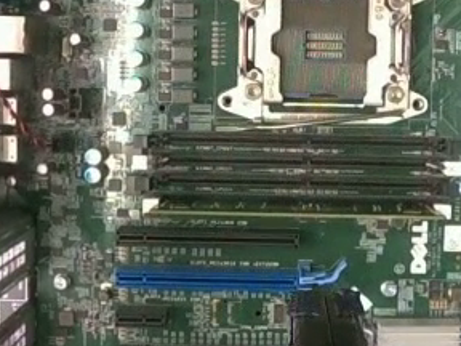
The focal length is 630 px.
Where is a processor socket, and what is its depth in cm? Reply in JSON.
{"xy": [324, 53], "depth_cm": 31.3}
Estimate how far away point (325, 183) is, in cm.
31.5
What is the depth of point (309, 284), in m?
0.31
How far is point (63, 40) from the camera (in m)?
0.31
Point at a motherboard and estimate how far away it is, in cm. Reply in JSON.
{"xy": [306, 84], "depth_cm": 31.4}
